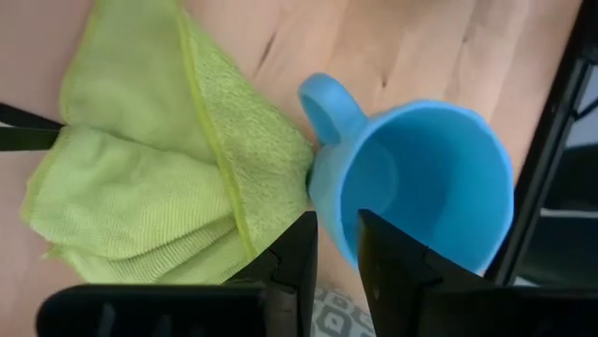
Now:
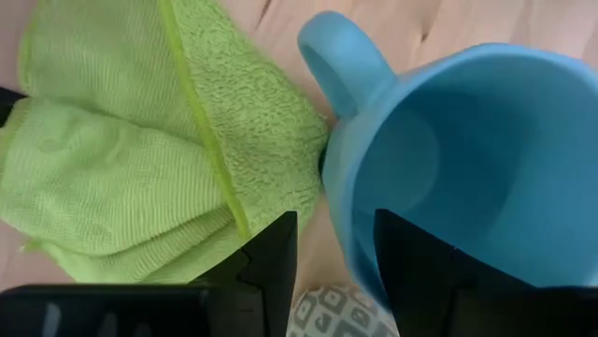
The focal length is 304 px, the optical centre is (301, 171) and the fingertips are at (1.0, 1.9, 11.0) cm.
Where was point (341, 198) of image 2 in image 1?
[331, 207]
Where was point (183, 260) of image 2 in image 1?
[193, 262]
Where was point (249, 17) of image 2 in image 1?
[250, 64]
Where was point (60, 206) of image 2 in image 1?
[87, 216]
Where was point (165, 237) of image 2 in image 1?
[179, 242]
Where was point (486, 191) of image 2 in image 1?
[429, 200]
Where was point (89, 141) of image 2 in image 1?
[116, 162]
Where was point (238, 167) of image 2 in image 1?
[245, 182]
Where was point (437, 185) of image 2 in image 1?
[396, 198]
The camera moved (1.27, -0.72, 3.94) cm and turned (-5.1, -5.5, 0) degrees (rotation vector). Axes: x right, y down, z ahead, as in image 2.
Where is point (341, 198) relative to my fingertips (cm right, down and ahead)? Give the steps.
Match in image 1: (331, 207)
Lens distortion: small
Corrected for the turn = (331, 207) rotated by (5.1, 5.5, 0) degrees = (361, 180)
Disparity in x = 361 - 341 = 20 px
Pixels from centre = 361 - 301 = 60 px
Depth = (focal length * move right - pixels from centre * move ahead) / disparity = (304 * 1.27 - 60 * 3.94) / 20 = (386.08 - 236.4) / 20 = 149.68 / 20 = 7.5 cm
Right of the camera = (x - centre x) * depth / focal length = (341 - 301) * 7.5 / 304 = 1.0 cm
Down from the camera = (y - centre y) * depth / focal length = (198 - 171) * 7.5 / 304 = 0.7 cm
Offset = (right, down, depth) - fingertips = (1.0, 0.7, 7.5) - (1.0, 1.9, 11.0) = (0.0, -1.2, -3.5) cm
Between the fingers? no
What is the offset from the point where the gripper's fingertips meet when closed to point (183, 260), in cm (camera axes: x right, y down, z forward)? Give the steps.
Match in image 1: (193, 262)
Lens distortion: small
Corrected for the turn = (193, 262) rotated by (5.1, 5.5, 0) degrees = (227, 231)
Disparity in x = 227 - 183 = 44 px
Pixels from centre = 227 - 301 = -74 px
Depth = (focal length * move right - pixels from centre * move ahead) / disparity = (304 * 1.27 - (-74) * 3.94) / 44 = (386.08 - (-291.56)) / 44 = 677.64 / 44 = 15.4 cm
Right of the camera = (x - centre x) * depth / focal length = (183 - 301) * 15.4 / 304 = -6.0 cm
Down from the camera = (y - centre y) * depth / focal length = (260 - 171) * 15.4 / 304 = 4.5 cm
Offset = (right, down, depth) - fingertips = (-6.0, 4.5, 15.4) - (1.0, 1.9, 11.0) = (-7.0, 2.6, 4.4) cm
Between the fingers? no
